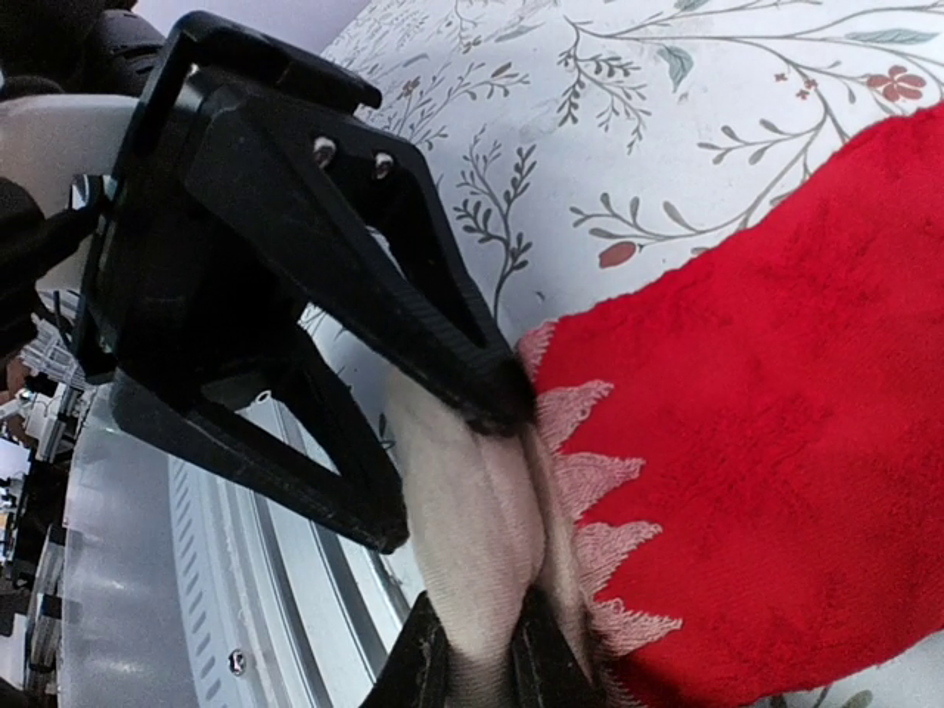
Query: If the image were rotated by two quarter turns, would the red knit near <775, 372> sit on the left or right?
Result: left
Query: Would turning the camera left swing it toward or away from the red knit near <775, 372>?
Result: away from
